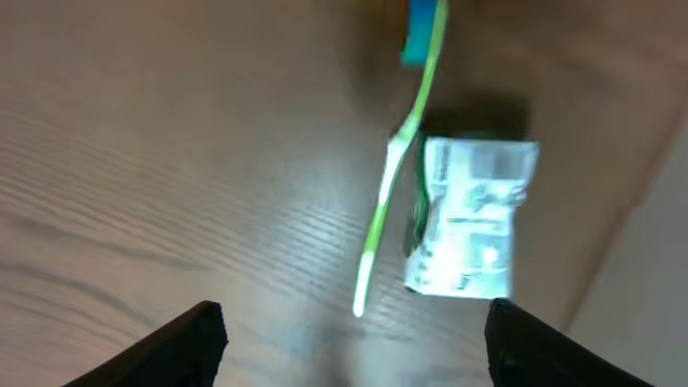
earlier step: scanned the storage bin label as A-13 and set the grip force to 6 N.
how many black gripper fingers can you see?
two

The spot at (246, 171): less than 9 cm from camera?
No

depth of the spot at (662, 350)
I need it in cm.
~21.3 cm

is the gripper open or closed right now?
the gripper is open.

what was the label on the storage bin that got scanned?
A-13

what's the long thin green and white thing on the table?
a toothbrush

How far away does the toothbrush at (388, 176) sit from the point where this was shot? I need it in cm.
~19.7 cm

